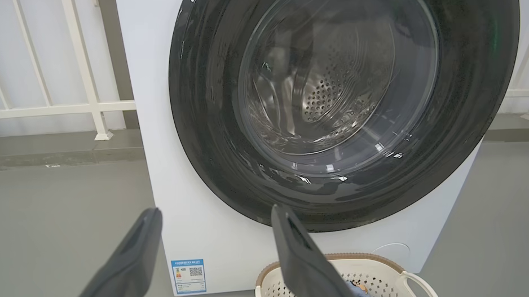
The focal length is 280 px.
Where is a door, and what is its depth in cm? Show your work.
Pixel: (479, 81)
Edges: (170, 100), (502, 100)
Span in pixels = 502 - 170 = 332 px
Physical span: about 46.5 cm
Distance = focal length * physical span / span in pixels = 280 * 46.5 / 332 = 39.2 cm
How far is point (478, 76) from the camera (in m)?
0.366
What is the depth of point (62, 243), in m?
0.774
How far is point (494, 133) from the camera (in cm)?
127.2
